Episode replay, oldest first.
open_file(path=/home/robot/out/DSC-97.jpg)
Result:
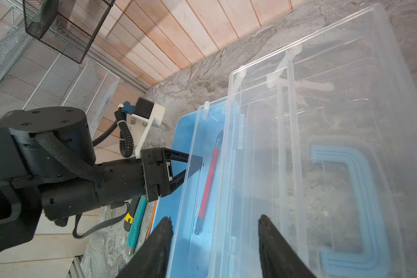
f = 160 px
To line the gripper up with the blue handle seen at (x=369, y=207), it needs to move 7 inches right.
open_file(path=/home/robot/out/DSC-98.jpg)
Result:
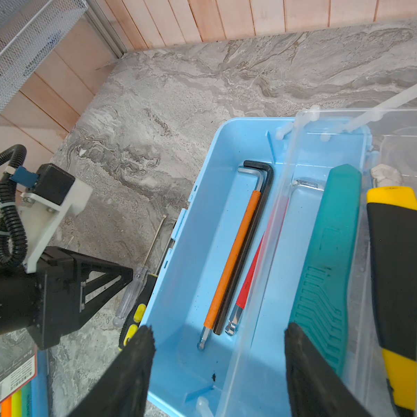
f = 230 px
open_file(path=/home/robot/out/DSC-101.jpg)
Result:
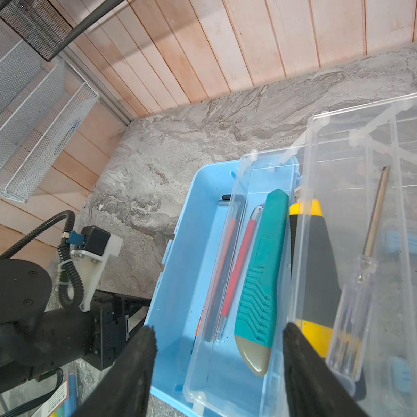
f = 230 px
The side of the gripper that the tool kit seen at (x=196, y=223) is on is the left.
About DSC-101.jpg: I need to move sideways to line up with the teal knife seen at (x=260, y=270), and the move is 2 inches right.
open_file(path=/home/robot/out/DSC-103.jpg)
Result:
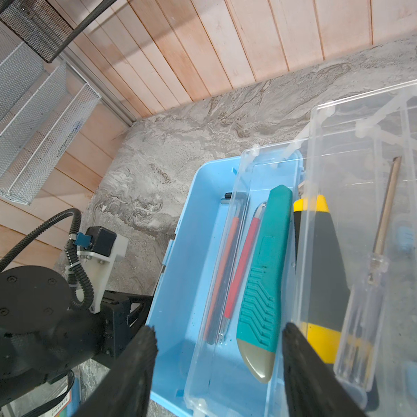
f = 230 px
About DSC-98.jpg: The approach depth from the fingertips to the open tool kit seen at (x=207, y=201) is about 7 inches.
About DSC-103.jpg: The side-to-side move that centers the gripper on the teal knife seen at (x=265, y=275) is 2 inches right.
